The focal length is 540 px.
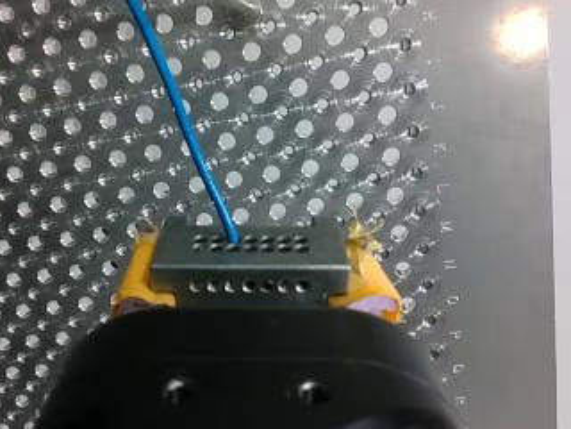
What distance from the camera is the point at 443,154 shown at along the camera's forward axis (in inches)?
11.70

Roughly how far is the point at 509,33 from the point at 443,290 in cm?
14.1

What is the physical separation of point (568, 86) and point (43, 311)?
324 millimetres

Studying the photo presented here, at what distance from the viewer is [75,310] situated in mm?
322

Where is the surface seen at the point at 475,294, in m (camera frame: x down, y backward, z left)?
(0.046, -0.317, -0.109)

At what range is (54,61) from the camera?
0.282m

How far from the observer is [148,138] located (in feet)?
0.990

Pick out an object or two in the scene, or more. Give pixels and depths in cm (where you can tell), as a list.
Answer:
- blue cable [182, 126]
- perforated table [6, 134]: 29.2 cm
- connector [247, 260]

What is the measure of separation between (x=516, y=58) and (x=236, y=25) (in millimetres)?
143

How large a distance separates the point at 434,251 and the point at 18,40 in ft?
0.831

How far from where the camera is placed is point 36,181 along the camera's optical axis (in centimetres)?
30.0

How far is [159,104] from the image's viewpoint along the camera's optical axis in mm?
296

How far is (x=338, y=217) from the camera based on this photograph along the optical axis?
30.9cm

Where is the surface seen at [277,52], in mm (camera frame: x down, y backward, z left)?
(-86, -289, 4)

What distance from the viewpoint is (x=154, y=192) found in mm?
308
